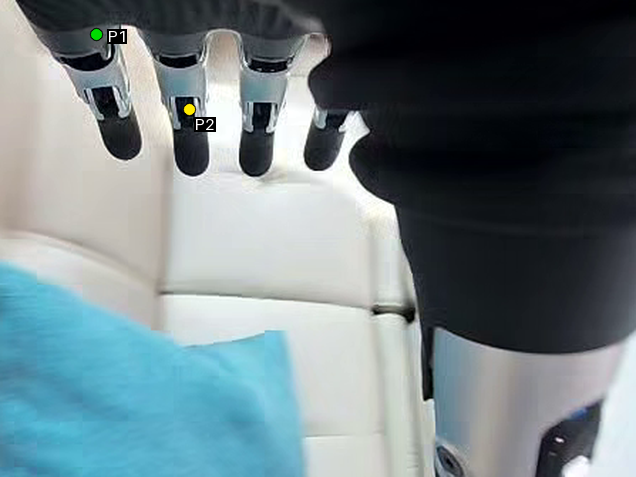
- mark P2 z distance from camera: 15.5 centimetres
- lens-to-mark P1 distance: 9.2 centimetres
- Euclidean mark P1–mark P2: 6.3 centimetres
